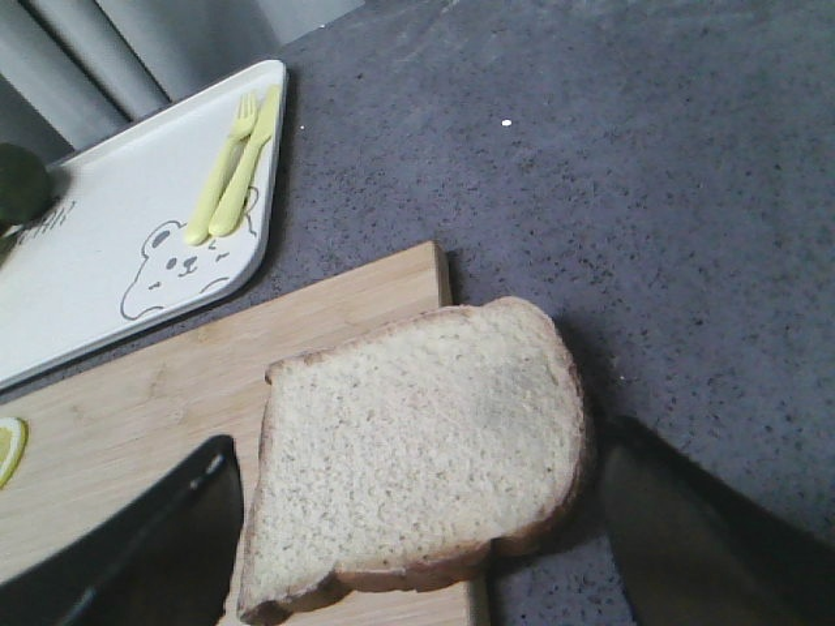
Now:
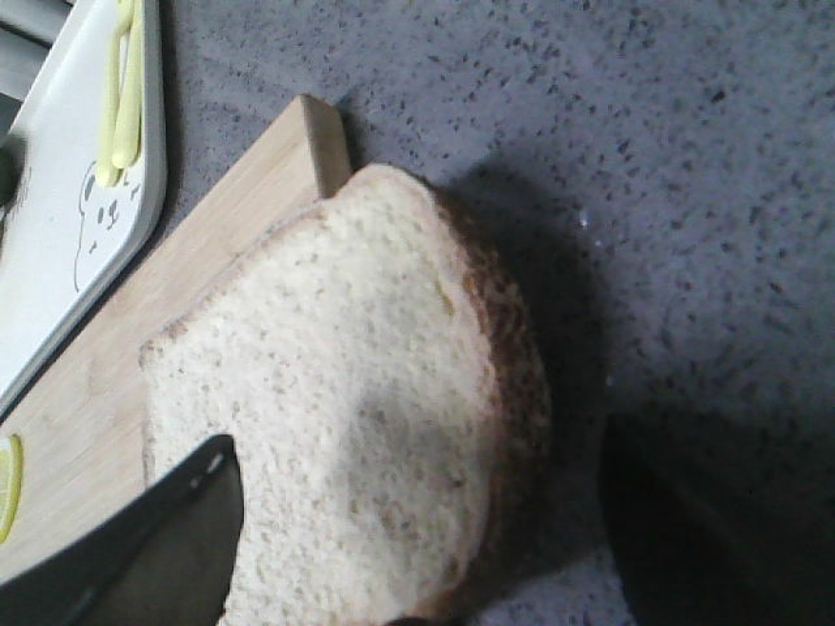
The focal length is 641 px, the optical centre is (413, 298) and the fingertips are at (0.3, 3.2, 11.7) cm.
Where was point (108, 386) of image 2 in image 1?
[179, 393]
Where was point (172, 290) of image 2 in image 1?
[276, 335]
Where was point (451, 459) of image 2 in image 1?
[547, 457]
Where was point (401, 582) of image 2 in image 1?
[503, 518]
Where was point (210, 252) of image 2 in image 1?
[325, 317]
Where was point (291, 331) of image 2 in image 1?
[431, 374]
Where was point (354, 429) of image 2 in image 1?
[477, 435]
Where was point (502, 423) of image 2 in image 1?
[584, 442]
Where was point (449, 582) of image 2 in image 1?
[539, 518]
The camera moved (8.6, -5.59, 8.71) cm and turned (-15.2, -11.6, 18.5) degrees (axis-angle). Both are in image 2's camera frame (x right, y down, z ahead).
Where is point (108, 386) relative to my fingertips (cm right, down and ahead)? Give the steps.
In image 1: (179, 393)
Lens distortion: small
Corrected for the turn = (179, 393) rotated by (15.2, 11.6, -18.5) degrees = (331, 269)
Disparity in x = 331 - 108 = 223 px
Pixels from centre = 331 - 413 = -82 px
Depth = (focal length · move right - pixels from centre · move ahead) / disparity = (641 · 8.6 - (-82) · 8.71) / 223 = (5512.6 - (-714.22)) / 223 = 6226.82 / 223 = 27.9 cm
Right of the camera ≈ -13.1 cm
Down from the camera ≈ 3.8 cm
From the fingertips = (right, down, depth) - fingertips = (-13.1, 3.8, 27.9) - (0.3, 3.2, 11.7) = (-13.4, 0.6, 16.2) cm
Between the fingers? no
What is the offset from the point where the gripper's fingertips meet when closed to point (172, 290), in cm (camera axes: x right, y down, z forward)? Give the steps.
In image 1: (276, 335)
Lens distortion: small
Corrected for the turn = (276, 335) rotated by (15.2, 11.6, -18.5) degrees = (397, 187)
Disparity in x = 397 - 172 = 225 px
Pixels from centre = 397 - 413 = -16 px
Depth = (focal length · move right - pixels from centre · move ahead) / disparity = (641 · 8.6 - (-16) · 8.71) / 225 = (5512.6 - (-139.36)) / 225 = 5651.96 / 225 = 25.1 cm
Right of the camera = (x - centre x) · depth / focal length = (172 - 413) · 25.1 / 641 = -9.4 cm
Down from the camera = (y - centre y) · depth / focal length = (290 - 298) · 25.1 / 641 = -0.3 cm
From the fingertips = (right, down, depth) - fingertips = (-9.4, -0.3, 25.1) - (0.3, 3.2, 11.7) = (-9.7, -3.5, 13.4) cm
Between the fingers? no
